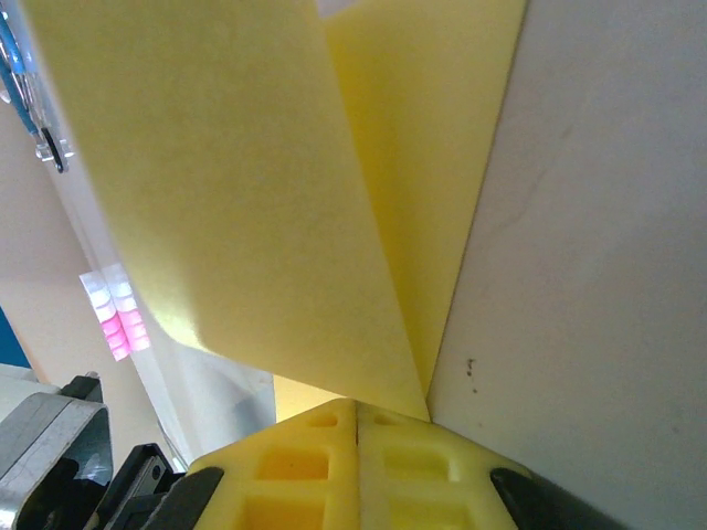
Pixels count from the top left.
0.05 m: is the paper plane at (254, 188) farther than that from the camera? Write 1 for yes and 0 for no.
1

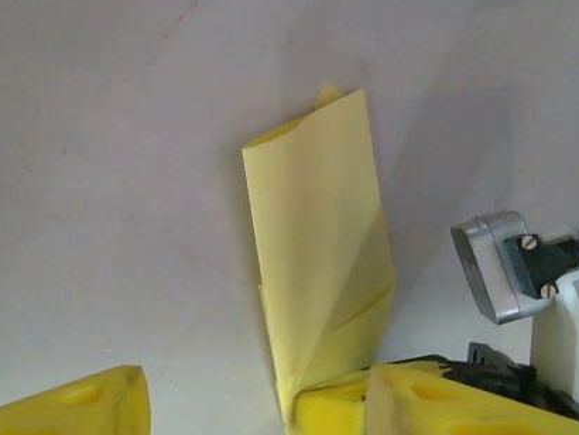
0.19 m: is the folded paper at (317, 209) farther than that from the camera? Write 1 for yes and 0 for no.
1

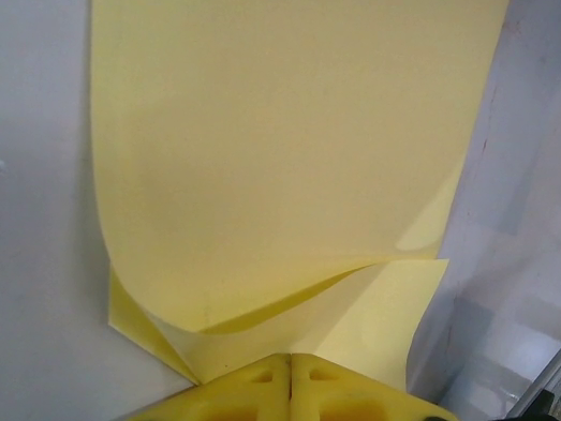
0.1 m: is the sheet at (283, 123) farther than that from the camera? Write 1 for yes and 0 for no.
0

